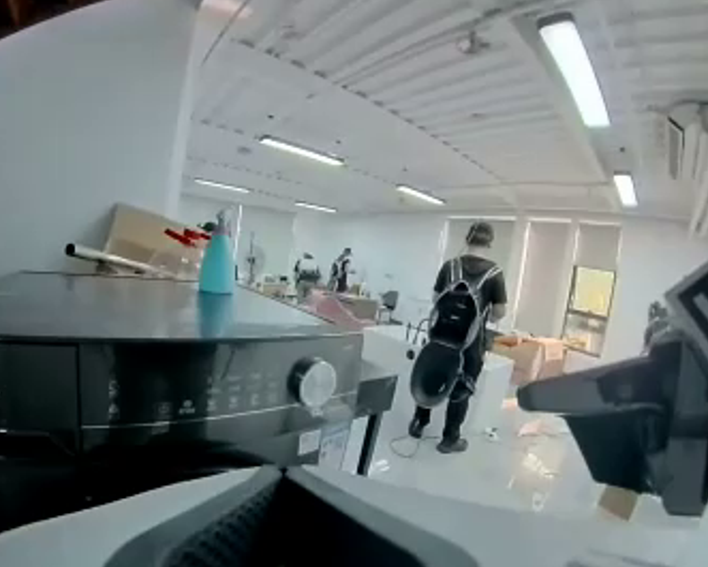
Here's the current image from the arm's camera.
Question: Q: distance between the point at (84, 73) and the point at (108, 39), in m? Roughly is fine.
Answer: 0.23 metres

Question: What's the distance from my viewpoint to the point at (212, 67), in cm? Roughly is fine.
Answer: 235 centimetres

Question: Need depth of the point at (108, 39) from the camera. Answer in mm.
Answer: 1114 millimetres

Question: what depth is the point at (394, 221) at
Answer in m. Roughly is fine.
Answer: 6.22 metres

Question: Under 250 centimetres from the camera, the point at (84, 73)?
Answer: yes

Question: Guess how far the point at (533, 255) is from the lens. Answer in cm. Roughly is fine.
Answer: 565 centimetres

